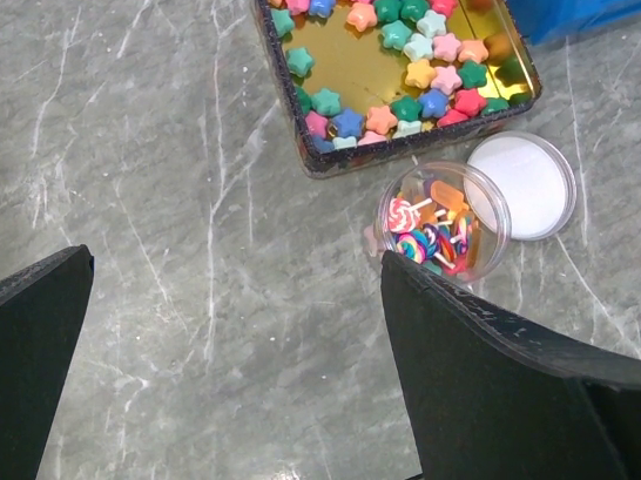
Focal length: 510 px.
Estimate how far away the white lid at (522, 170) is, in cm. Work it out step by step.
Physical span ≈ 8.6 cm
Endpoints: (500, 132), (557, 231)
Span in the image = √((557 − 500)² + (231 − 132)²) = 114 px
Depth = focal length × physical span ÷ span in the image = 510 × 8.6 ÷ 114 = 38.5 cm
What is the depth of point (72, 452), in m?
0.341
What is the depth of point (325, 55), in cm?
40.7
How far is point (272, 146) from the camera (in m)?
0.393
